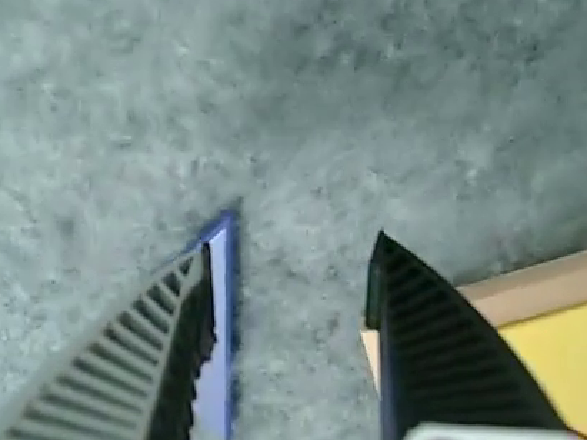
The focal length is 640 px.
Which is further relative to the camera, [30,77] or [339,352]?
[339,352]

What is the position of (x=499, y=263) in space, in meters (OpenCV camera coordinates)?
(0.056, 0.012, 0.177)

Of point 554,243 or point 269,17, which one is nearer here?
point 269,17

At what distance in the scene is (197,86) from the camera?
0.523 ft

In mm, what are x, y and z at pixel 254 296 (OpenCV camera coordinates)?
(-11, 21, 179)

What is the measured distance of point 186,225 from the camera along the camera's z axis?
172mm

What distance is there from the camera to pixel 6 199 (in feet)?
0.554

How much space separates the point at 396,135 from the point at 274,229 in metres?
0.041

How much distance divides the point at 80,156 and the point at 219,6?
0.052 m

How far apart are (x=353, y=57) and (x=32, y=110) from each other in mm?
82

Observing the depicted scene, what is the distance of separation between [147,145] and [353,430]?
3.99 inches

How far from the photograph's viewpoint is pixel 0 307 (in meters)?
0.180

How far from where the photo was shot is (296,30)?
15.6 cm

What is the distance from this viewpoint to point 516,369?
0.094 meters

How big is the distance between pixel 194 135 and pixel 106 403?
0.088m

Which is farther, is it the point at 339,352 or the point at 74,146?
the point at 339,352

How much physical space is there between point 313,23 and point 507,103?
0.175 ft

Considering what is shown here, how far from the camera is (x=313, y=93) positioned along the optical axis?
161 millimetres

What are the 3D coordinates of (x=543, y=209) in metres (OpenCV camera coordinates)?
(0.066, -0.003, 0.171)

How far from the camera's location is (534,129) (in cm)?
16.5

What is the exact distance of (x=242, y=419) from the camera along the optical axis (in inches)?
7.54
